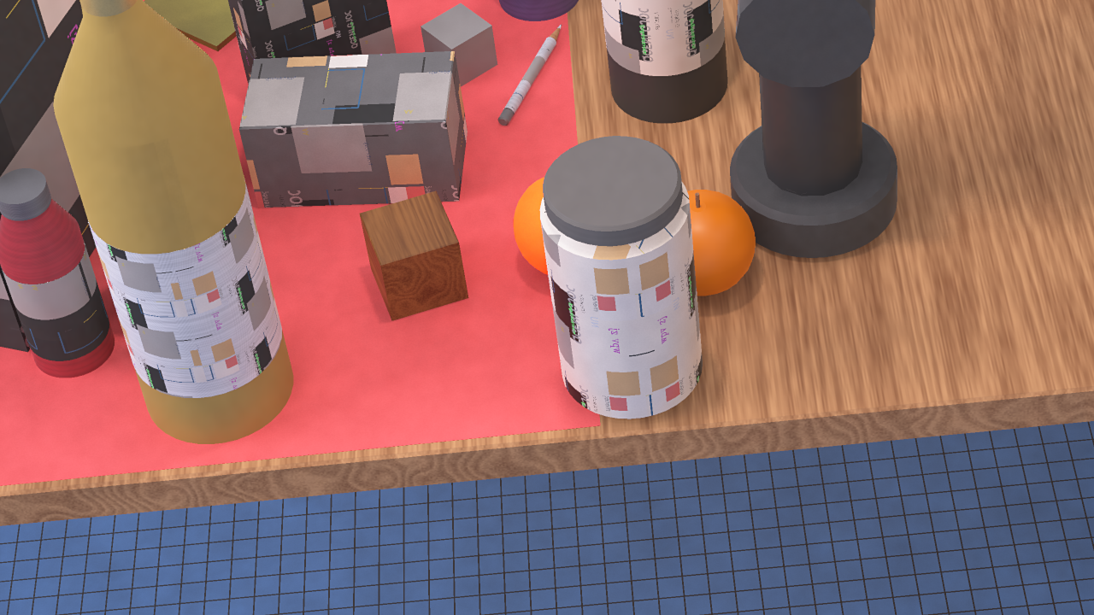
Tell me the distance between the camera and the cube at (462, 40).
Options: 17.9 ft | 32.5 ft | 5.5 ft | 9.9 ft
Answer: 5.5 ft
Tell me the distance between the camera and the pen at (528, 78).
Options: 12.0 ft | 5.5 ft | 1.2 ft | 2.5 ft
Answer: 5.5 ft
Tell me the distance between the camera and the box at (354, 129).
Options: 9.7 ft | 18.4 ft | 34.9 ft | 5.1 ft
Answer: 5.1 ft
